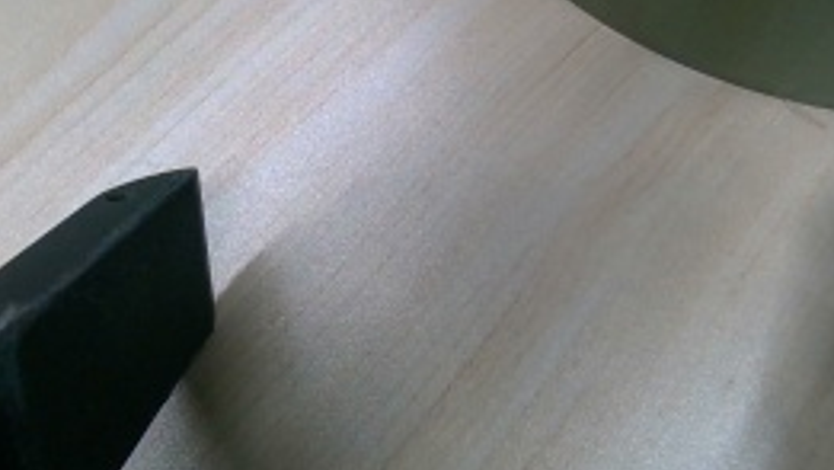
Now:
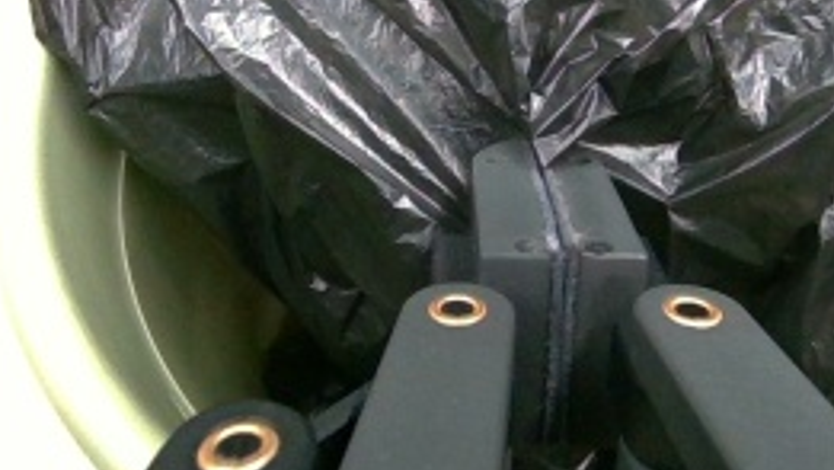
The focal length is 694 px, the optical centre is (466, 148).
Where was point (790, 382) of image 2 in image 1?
moved
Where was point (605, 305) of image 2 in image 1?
moved
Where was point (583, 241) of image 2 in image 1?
moved
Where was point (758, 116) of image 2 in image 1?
out of view
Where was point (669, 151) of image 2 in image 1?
out of view
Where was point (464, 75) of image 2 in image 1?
out of view
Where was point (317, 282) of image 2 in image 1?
out of view
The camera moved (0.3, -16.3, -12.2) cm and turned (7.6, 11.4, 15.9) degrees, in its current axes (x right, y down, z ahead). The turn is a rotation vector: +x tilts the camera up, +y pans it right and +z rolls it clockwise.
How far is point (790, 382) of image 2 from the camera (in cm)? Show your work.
Match in image 1: it moved, so can't triangulate
Depth ≈ 6.2 cm
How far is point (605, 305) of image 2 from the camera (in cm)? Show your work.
Match in image 1: it moved, so can't triangulate
Depth ≈ 8.2 cm
